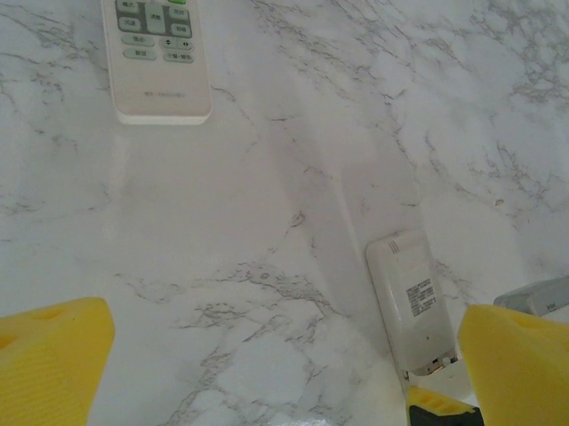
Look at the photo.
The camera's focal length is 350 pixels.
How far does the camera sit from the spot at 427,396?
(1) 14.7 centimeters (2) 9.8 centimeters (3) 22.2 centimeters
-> 3
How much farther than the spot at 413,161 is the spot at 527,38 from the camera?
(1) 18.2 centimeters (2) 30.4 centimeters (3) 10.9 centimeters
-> 3
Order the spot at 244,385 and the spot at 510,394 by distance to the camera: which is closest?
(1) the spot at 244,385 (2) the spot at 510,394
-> 2
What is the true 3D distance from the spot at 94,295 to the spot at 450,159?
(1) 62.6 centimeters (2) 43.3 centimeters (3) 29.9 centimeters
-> 3
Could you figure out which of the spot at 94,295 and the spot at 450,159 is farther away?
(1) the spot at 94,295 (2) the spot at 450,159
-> 2
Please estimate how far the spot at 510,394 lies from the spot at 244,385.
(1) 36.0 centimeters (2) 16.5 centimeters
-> 2
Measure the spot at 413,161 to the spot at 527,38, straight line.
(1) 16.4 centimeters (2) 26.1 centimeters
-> 2
